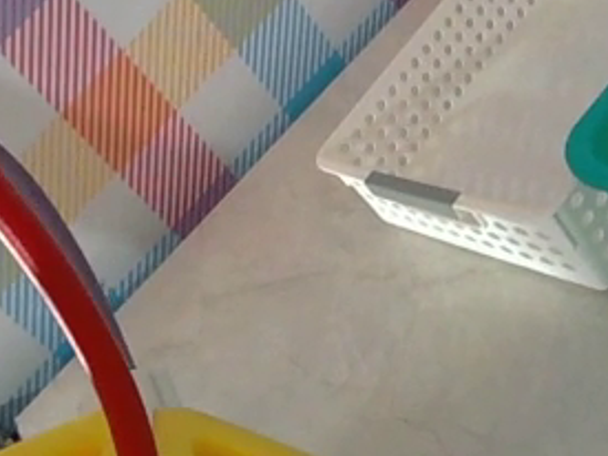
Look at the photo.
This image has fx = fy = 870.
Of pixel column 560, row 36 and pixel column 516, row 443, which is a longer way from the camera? pixel column 560, row 36
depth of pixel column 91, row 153 0.826 metres
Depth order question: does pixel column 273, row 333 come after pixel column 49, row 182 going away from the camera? no
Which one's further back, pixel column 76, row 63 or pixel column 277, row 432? pixel column 76, row 63
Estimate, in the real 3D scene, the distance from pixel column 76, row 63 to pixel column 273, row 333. 0.318 metres
